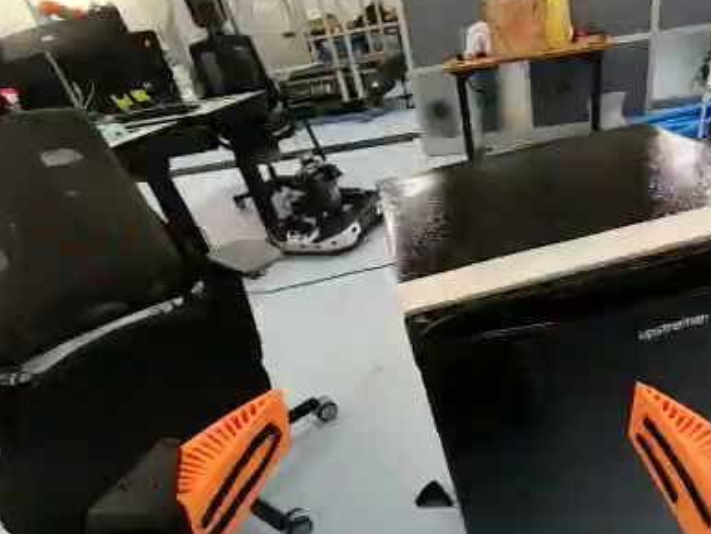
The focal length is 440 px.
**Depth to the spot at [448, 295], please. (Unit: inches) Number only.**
14.4

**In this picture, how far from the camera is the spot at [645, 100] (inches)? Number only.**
109.0

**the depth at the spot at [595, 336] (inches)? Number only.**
13.2

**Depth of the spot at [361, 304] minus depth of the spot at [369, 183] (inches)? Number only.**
-58.0

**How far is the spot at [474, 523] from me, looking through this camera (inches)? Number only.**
17.5

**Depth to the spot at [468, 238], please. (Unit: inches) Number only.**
17.6

